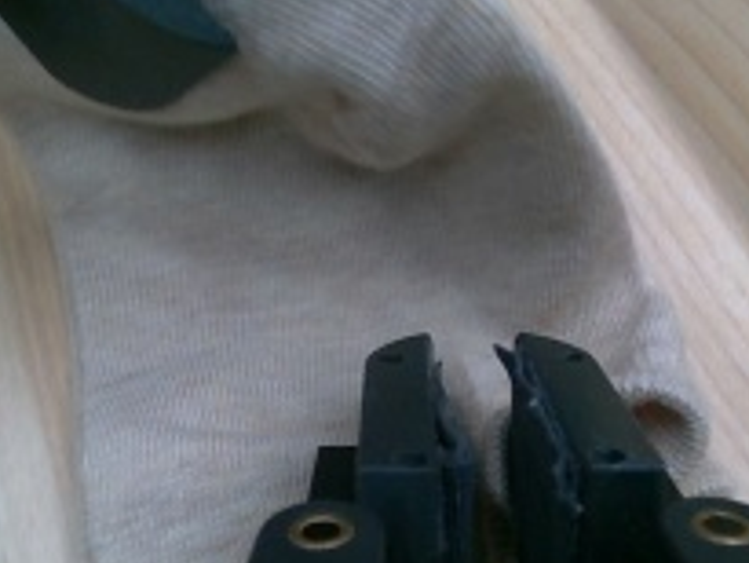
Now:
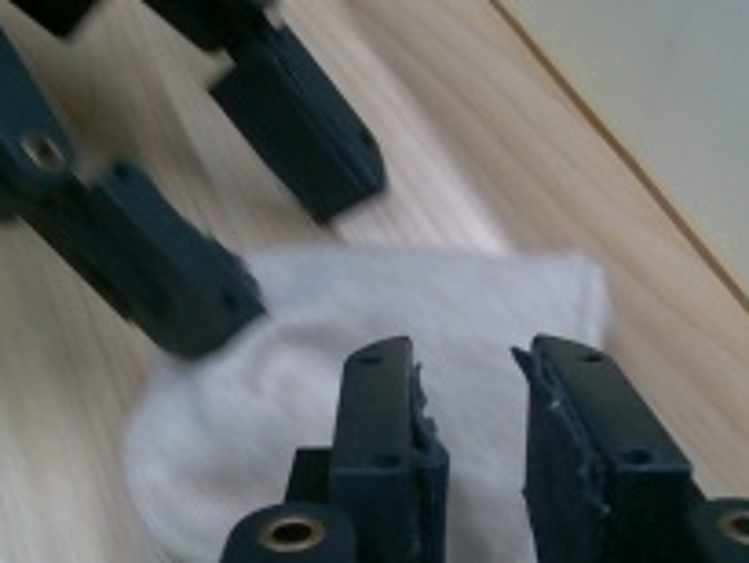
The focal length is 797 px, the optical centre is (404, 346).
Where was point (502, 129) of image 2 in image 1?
out of view
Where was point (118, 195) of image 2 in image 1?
moved
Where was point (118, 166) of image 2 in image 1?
moved
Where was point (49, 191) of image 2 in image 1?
moved
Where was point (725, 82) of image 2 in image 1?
out of view
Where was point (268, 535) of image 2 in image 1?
on the gripper
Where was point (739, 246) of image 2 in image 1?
out of view
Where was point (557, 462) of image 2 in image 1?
on the gripper
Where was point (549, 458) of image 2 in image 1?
on the gripper
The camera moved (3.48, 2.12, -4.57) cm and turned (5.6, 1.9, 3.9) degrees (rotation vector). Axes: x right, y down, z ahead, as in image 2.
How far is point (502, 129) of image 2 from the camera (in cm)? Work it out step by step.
Same point in image 1: out of view, so can't triangulate
Depth by eye ≈ 20.6 cm
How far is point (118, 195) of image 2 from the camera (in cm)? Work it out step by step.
Same point in image 1: it moved, so can't triangulate
Depth by eye ≈ 13.2 cm
